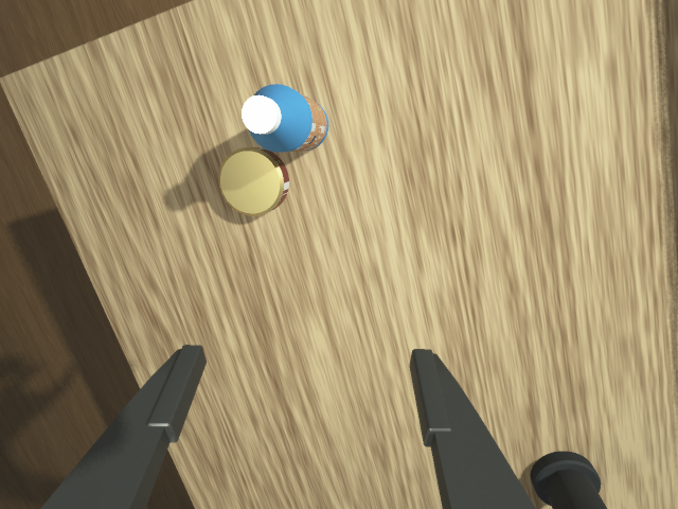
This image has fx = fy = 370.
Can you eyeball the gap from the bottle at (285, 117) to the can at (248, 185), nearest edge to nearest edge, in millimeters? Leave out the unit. 20
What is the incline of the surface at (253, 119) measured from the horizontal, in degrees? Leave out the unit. 0
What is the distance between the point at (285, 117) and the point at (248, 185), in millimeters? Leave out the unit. 156
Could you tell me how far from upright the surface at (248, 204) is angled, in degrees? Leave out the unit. 90
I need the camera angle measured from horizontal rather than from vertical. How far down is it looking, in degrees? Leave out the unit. 72
